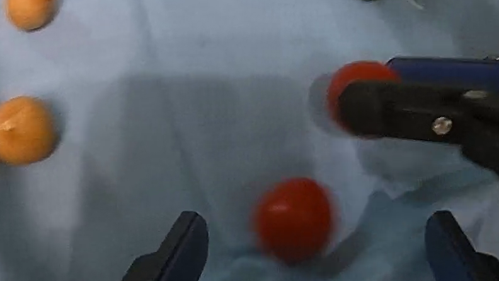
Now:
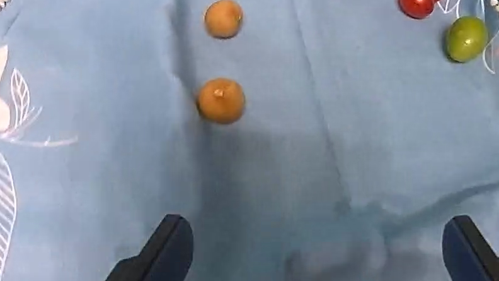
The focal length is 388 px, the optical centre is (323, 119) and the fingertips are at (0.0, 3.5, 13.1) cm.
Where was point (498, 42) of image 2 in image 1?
out of view
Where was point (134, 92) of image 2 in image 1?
out of view
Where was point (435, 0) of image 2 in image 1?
out of view
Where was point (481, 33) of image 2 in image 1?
out of view
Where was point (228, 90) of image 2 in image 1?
[19, 118]
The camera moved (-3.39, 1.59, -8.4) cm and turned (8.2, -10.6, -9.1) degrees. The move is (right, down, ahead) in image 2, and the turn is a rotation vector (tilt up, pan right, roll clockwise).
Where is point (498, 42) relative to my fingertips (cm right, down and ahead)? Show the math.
In image 1: out of view, so can't triangulate
Depth by eye ≈ 30.8 cm
Right of the camera ≈ 15.3 cm
Down from the camera ≈ -6.7 cm
Offset = (right, down, depth) - fingertips = (15.3, -6.7, 30.8) - (0.0, 3.5, 13.1) = (15.3, -10.2, 17.7) cm
Would closing now pinch that exact spot? no
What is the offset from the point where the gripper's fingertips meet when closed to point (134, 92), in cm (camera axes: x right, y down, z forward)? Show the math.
In image 1: out of view, so can't triangulate
Depth by eye ≈ 20.6 cm
Right of the camera ≈ -11.0 cm
Down from the camera ≈ -1.6 cm
Offset = (right, down, depth) - fingertips = (-11.0, -1.6, 20.6) - (0.0, 3.5, 13.1) = (-11.0, -5.1, 7.5) cm
Would closing now pinch that exact spot? no
